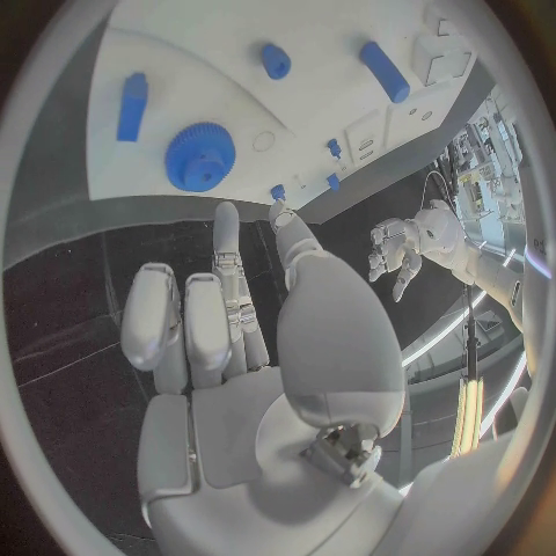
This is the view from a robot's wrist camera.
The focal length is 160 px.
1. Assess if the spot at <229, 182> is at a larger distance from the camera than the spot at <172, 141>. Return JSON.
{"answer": true}
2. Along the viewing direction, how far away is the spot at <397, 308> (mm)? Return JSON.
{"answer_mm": 976}
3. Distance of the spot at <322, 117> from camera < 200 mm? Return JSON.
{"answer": true}
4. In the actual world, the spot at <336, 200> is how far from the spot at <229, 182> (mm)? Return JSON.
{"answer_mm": 413}
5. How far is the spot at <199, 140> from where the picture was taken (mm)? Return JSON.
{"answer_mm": 87}
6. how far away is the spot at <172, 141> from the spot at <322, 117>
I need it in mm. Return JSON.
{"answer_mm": 140}
